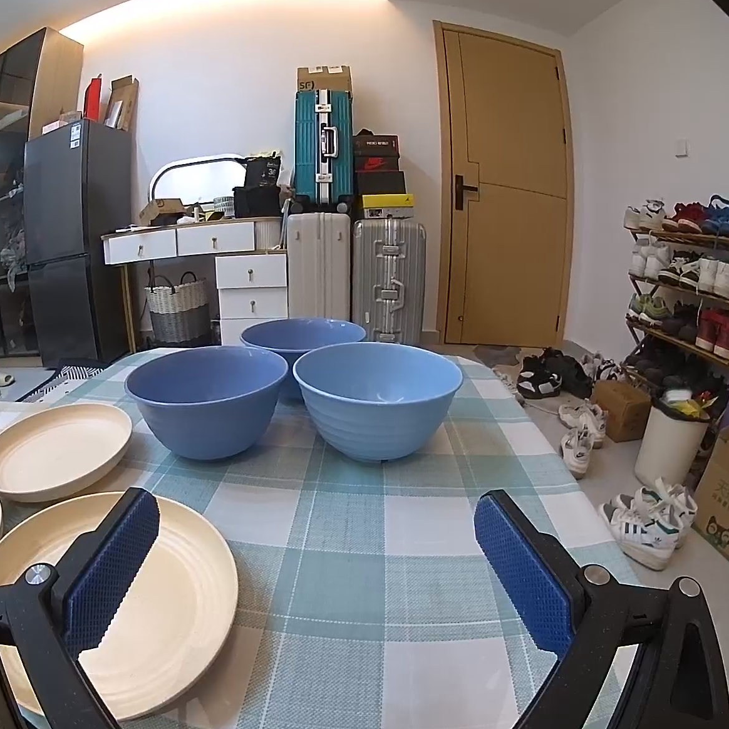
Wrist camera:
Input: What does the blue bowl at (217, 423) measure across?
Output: 13.2 cm
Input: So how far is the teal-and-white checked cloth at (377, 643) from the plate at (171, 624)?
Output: 13.0 cm
